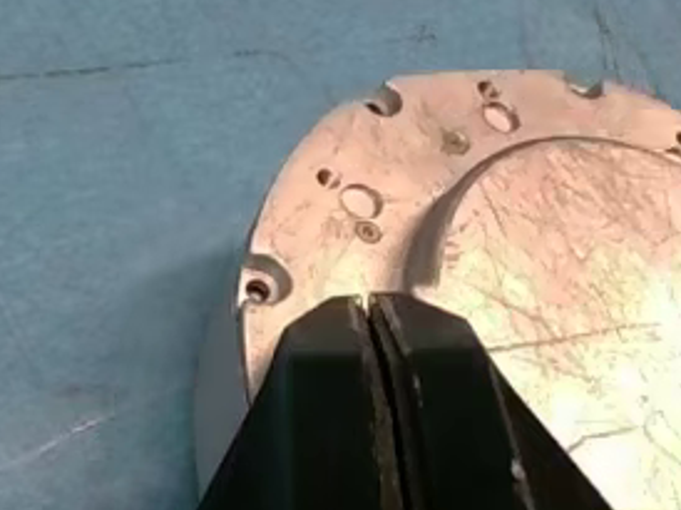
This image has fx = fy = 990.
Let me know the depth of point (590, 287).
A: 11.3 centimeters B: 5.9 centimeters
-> A
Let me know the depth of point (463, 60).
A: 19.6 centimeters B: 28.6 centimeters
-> A
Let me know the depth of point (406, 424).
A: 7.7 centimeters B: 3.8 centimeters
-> A
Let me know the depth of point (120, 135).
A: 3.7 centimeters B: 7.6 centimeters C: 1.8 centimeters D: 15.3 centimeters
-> D
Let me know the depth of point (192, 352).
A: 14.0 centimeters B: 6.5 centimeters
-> A
